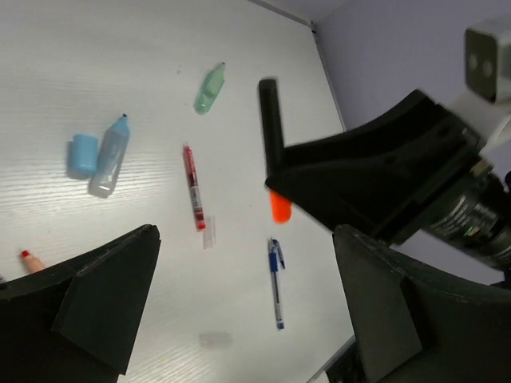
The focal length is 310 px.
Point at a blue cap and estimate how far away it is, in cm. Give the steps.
Location: (84, 149)
Opposite edges: (83, 174), (85, 135)
Apparent size = sqrt((85 - 83)^2 + (174 - 135)^2) = 39 px
Physical size ≈ 4.2 cm
Distance from the camera = focal length * physical size / apparent size = 310 * 4.2 / 39 = 33.4 cm
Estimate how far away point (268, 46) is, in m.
0.637
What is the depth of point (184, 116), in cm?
44.2
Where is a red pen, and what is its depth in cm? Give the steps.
Location: (188, 155)
Opposite edges: (186, 144), (201, 230)
Apparent size = sqrt((201 - 186)^2 + (230 - 144)^2) = 87 px
Physical size ≈ 11.9 cm
Distance from the camera = focal length * physical size / apparent size = 310 * 11.9 / 87 = 42.4 cm
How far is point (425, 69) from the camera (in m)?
0.691
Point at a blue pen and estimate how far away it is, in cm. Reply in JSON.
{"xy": [275, 250], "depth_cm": 49.4}
